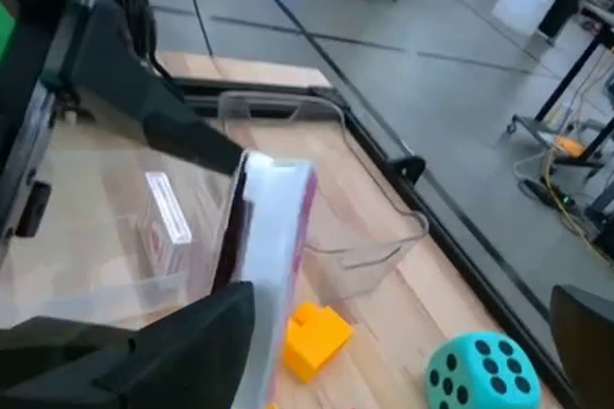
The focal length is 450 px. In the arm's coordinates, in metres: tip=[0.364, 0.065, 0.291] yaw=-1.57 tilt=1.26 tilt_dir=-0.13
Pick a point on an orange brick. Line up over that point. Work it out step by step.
Orange brick: at (316, 334)
Going straight down, the gripper lands: below the image
Gap right in the image ~ 0.050 m
Gap up in the image ~ 0.194 m
Image right, in the arm's axes = (cos(yaw), sin(yaw)) = (cos(-1.57), sin(-1.57)) = (0.001, -1.000)
Image up, in the arm's axes = (-sin(yaw), cos(yaw)) = (1.000, 0.001)
Move = gap right * image right + gap up * image up = 0.050 * (0.001, -1.000) + 0.194 * (1.000, 0.001) = (0.194, -0.050) m
Target = tip + move = (0.364, 0.065) + (0.194, -0.050) = (0.558, 0.015) m
Distance to move = sqrt(0.194**2 + (-0.050)**2) = 0.200 m
Lined up before moving (within 0.02 m)? 0.200 >= 0.02, so no
